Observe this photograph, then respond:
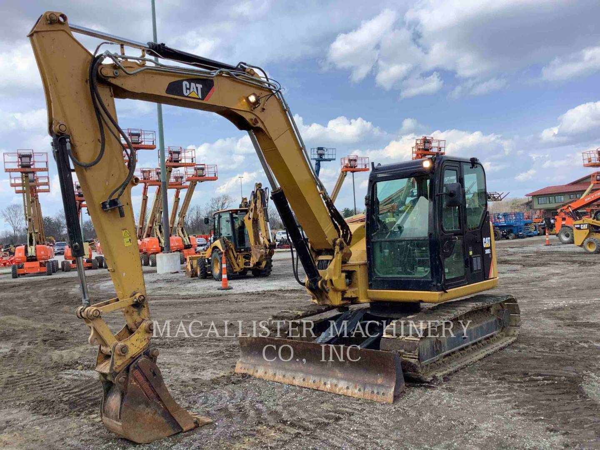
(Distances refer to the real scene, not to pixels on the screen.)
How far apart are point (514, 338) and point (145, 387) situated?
17.4ft

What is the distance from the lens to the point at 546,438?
391cm

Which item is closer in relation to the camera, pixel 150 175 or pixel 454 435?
pixel 454 435

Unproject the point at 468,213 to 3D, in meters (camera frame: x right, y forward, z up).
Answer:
(2.21, 6.44, 0.16)

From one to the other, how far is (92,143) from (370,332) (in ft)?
14.3

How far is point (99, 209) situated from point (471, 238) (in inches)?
181

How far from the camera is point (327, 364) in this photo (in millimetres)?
5363

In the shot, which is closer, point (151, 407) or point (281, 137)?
point (151, 407)

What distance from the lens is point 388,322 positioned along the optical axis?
6723 mm

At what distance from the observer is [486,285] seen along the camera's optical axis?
6.84m

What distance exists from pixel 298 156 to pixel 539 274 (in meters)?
12.5

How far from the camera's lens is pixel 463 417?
4395 millimetres

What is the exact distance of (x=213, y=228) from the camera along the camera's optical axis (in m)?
18.6

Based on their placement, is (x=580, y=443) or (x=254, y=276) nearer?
(x=580, y=443)

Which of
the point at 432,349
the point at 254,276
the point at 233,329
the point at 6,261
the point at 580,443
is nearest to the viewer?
the point at 580,443

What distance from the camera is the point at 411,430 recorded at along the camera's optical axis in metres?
4.18

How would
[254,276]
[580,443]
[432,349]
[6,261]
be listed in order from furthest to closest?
[6,261] > [254,276] > [432,349] > [580,443]

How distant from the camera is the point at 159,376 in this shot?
429 cm

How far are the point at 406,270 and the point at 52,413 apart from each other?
421cm

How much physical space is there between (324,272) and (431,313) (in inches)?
55.0

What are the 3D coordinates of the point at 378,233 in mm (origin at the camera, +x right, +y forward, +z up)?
(1002, 6281, -110)

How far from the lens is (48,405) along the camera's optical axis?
5270 millimetres

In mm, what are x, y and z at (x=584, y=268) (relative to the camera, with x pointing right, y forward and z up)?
(9606, 16547, -1471)
